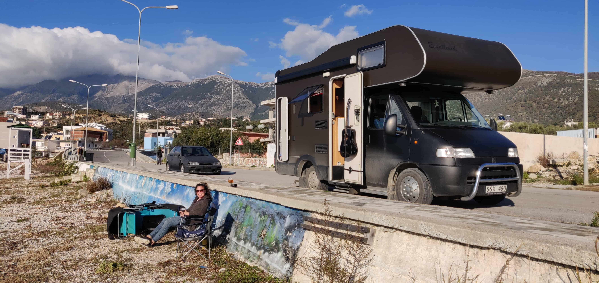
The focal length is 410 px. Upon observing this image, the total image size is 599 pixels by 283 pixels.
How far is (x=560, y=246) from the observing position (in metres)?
2.86

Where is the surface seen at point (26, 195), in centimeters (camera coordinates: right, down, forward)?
(-1142, 224, 1702)

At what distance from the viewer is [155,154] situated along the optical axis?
220 feet

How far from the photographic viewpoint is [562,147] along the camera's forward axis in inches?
912

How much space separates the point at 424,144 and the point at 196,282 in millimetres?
4086

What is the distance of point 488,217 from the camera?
4.59m

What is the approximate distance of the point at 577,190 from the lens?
13.9 m

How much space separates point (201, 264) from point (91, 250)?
244cm

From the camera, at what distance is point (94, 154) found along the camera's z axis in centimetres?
6162

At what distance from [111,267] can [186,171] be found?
45.9 ft

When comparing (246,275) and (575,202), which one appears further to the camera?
(575,202)

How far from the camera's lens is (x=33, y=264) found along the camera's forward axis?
6312 millimetres

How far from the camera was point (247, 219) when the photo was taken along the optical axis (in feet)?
21.3

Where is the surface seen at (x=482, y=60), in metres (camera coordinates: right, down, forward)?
(3.32, -1.47, 7.36)

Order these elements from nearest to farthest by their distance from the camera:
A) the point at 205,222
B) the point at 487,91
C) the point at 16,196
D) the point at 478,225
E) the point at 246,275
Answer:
the point at 478,225, the point at 246,275, the point at 205,222, the point at 487,91, the point at 16,196

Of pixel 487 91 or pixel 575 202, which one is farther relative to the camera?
pixel 575 202

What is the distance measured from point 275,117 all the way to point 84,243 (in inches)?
213

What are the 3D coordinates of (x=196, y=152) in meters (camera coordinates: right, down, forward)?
(-5.37, 0.58, 21.16)

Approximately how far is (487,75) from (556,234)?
4.70 meters

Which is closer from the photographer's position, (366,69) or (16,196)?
(366,69)

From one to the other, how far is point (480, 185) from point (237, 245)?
391 cm

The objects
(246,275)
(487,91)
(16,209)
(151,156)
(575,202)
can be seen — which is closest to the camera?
(246,275)

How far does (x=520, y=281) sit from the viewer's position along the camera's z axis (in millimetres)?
3066
